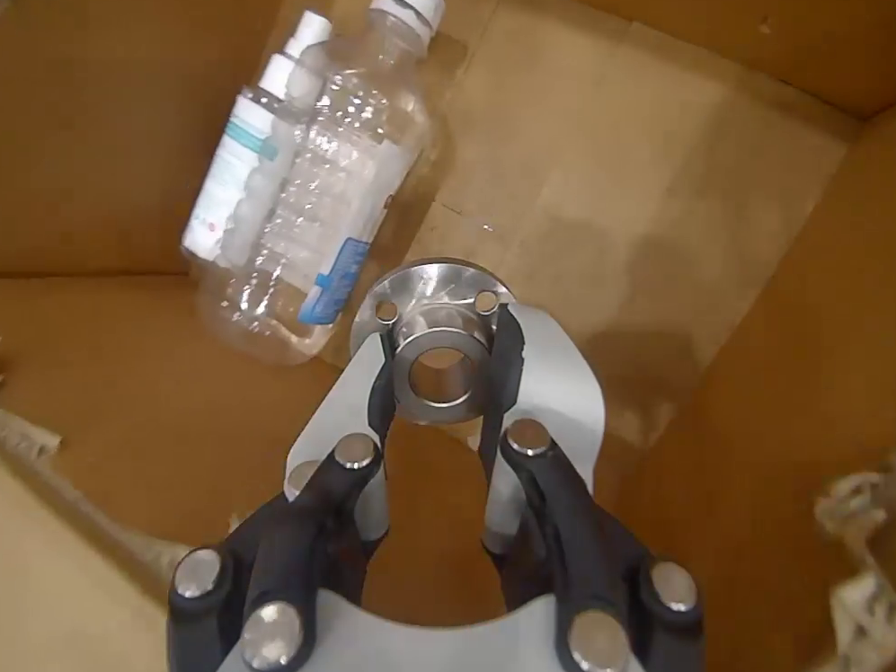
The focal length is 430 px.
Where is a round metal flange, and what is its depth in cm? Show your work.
Position in the image: (444, 325)
Endpoints: (404, 417), (447, 258)
Apparent size = √((447 - 404)² + (417 - 258)²) = 165 px
True size ≈ 4.9 cm
Distance = focal length × true size / apparent size = 430 × 4.9 / 165 = 12.8 cm
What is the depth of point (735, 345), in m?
0.186
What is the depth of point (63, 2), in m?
0.150
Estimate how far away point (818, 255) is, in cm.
15.5
